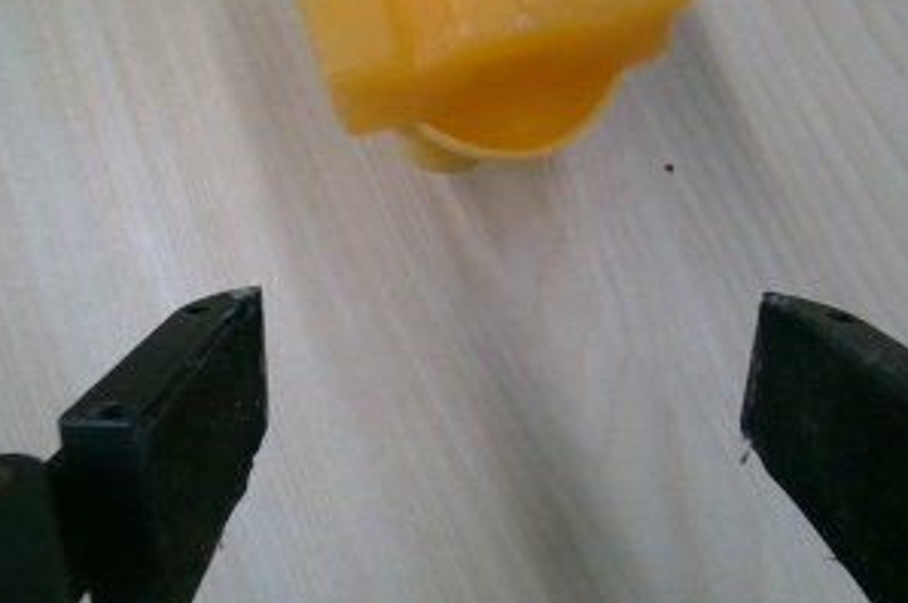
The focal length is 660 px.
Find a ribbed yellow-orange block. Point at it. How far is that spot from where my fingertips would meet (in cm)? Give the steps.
Where the fingertips would meet: pixel (493, 315), depth ≈ 11.2 cm
Ribbed yellow-orange block: pixel (482, 13), depth ≈ 11.3 cm
Forward = object depth − fingertip depth = 11.3 − 11.2 = 0.1 cm
Right of the fingertips ≈ -0.2 cm
Down from the fingertips ≈ -5.1 cm
Straight-line distance = √(forward² + right² + down²) = √(0.1² + (-0.2)² + (-5.1)²) = 5.1 cm
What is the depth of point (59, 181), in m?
0.20
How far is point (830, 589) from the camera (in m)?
0.18
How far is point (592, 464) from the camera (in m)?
0.18
